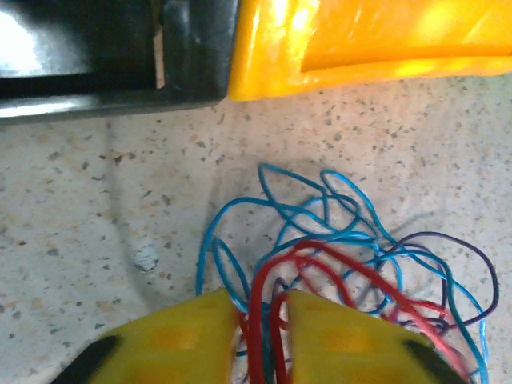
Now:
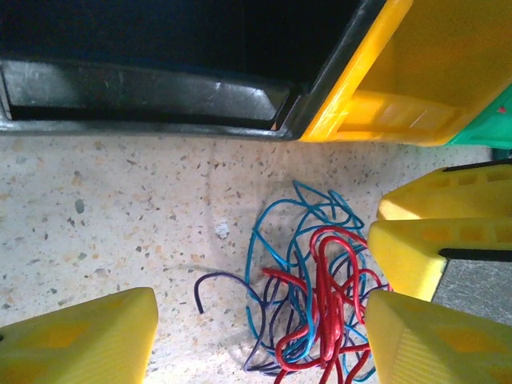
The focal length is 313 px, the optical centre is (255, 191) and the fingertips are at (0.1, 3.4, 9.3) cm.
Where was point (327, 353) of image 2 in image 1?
out of view
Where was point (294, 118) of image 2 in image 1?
[179, 59]
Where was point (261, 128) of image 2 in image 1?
[139, 87]
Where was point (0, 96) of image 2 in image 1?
out of view
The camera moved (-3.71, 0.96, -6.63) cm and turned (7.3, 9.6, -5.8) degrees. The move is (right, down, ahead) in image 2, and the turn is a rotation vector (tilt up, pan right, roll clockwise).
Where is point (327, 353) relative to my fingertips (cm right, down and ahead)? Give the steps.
In image 1: out of view, so can't triangulate
Estimated depth ≈ 15.3 cm
Right of the camera = (x − centre x) × depth ÷ focal length = (327 − 255) × 15.3 ÷ 313 = 3.5 cm
Down from the camera = (y − centre y) × depth ÷ focal length = (353 − 191) × 15.3 ÷ 313 = 7.9 cm
Offset = (right, down, depth) − fingertips = (3.5, 7.9, 15.3) − (0.1, 3.4, 9.3) = (3.4, 4.5, 6.0) cm
Between the fingers? no
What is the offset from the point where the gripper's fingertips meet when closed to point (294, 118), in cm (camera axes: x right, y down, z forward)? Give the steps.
In image 1: (179, 59)
Lens distortion: small
With the camera's turn undone = (179, 59) rotated by (-7.3, -9.6, 5.8) degrees = (138, 89)
Parallax in x = 138 − 294 = -156 px
Pixels from centre = 138 − 255 = -117 px
Depth = (focal length × move right − pixels from centre × move ahead) ÷ parallax = (313 × (-3.71) − (-117) × (-6.63)) ÷ (-156) = (-1161.23 − 775.71) ÷ (-156) = -1936.94 ÷ (-156) = 12.4 cm
Right of the camera = (x − centre x) × depth ÷ focal length = (294 − 255) × 12.4 ÷ 313 = 1.5 cm
Down from the camera = (y − centre y) × depth ÷ focal length = (118 − 191) × 12.4 ÷ 313 = -2.9 cm
Offset = (right, down, depth) − fingertips = (1.5, -2.9, 12.4) − (0.1, 3.4, 9.3) = (1.4, -6.3, 3.1) cm
Between the fingers? no
